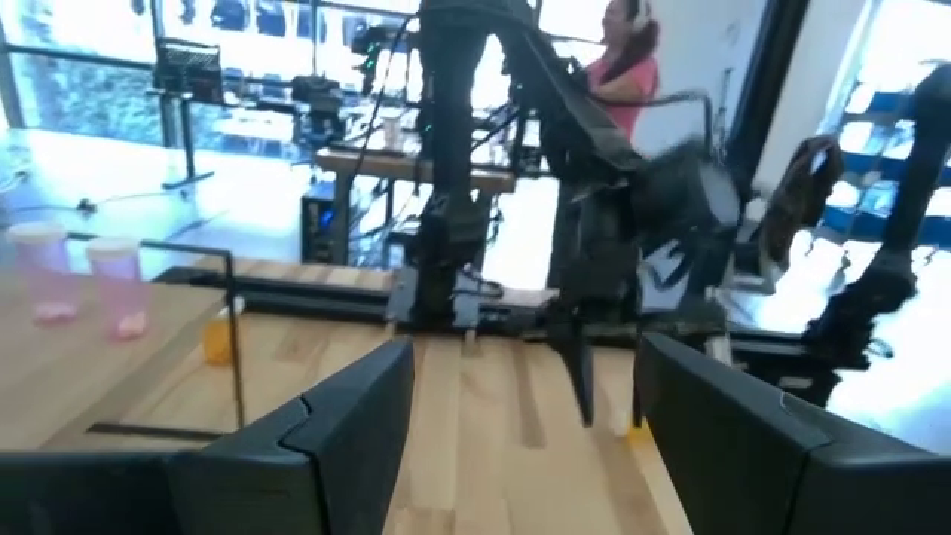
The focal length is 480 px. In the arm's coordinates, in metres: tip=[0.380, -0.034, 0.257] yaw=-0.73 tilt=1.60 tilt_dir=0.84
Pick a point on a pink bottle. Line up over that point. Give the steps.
Pink bottle: pixel (37, 238)
Where the gripper would land: below the image
Offset right in the image ≈ -0.267 m
Offset up in the image ≈ 0.175 m
Image right, in the arm's axes = (cos(yaw), sin(yaw)) = (cos(-0.73), sin(-0.73)) = (0.745, -0.667)
Image up, in the arm's axes = (-sin(yaw), cos(yaw)) = (0.667, 0.745)
Move = offset right × image right + offset up × image up = -0.267 × (0.745, -0.667) + 0.175 × (0.667, 0.745) = (-0.082, 0.308) m
New position = tip + move = (0.380, -0.034) + (-0.082, 0.308) = (0.298, 0.274) m
Distance to move = √((-0.082)² + 0.308²) = 0.319 m
Lined up before moving (within 0.02 m)? 0.319 ≥ 0.02, so no
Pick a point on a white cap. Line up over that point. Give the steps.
White cap: pixel (107, 247)
Where the gripper would land: below the image
Offset right in the image ≈ -0.221 m
Offset up in the image ≈ 0.167 m
Image right, in the arm's axes = (cos(yaw), sin(yaw)) = (cos(-0.73), sin(-0.73)) = (0.745, -0.667)
Image up, in the arm's axes = (-sin(yaw), cos(yaw)) = (0.667, 0.745)
Move = offset right × image right + offset up × image up = -0.221 × (0.745, -0.667) + 0.167 × (0.667, 0.745) = (-0.053, 0.272) m
New position = tip + move = (0.380, -0.034) + (-0.053, 0.272) = (0.327, 0.238) m
Distance to move = √((-0.053)² + 0.272²) = 0.277 m
Lined up before moving (within 0.02 m)? 0.277 ≥ 0.02, so no
